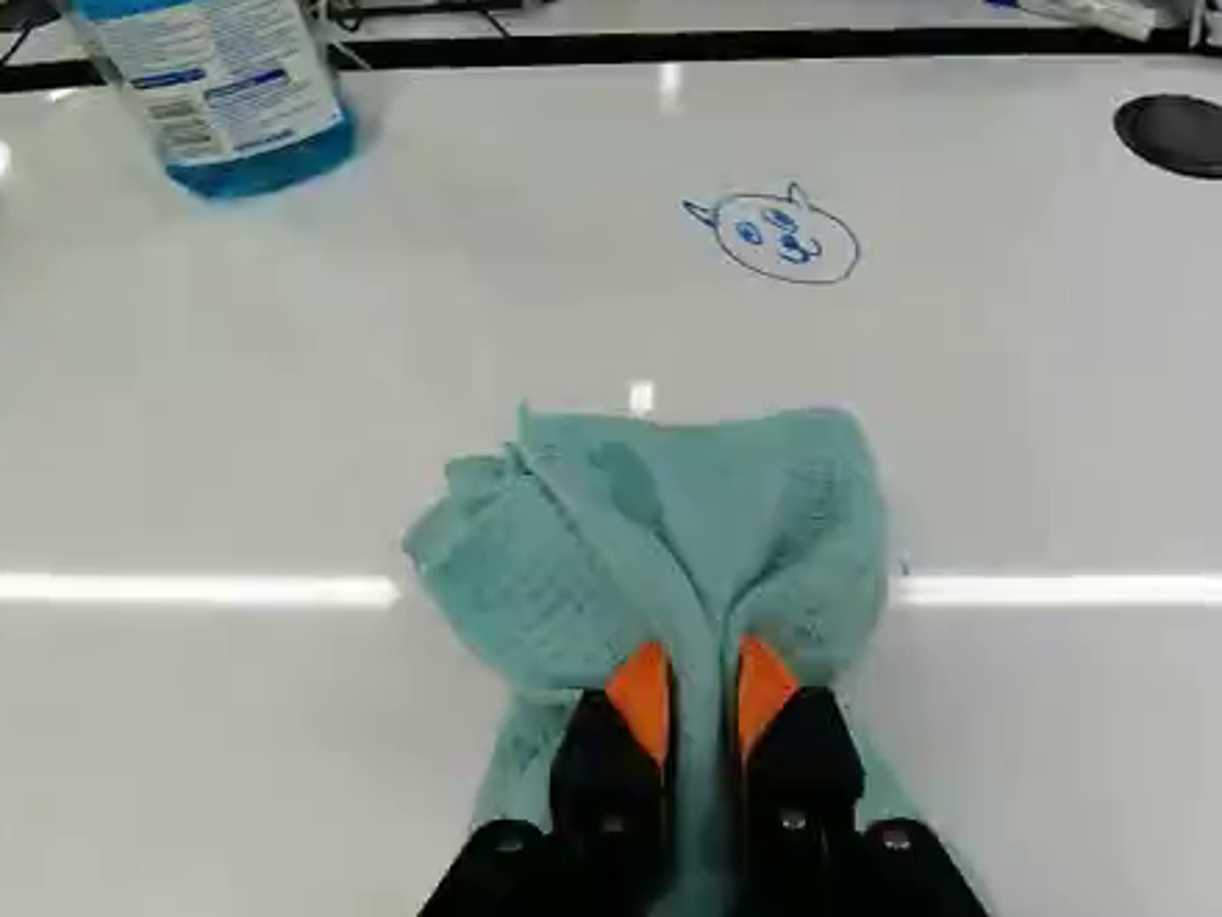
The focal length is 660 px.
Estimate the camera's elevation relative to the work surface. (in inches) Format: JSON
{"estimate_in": 9.7}
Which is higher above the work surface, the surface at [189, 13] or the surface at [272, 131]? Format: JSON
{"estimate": "surface at [189, 13]"}
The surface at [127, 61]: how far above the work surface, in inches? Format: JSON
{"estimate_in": 3.0}
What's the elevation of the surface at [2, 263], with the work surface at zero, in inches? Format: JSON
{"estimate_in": 0.0}
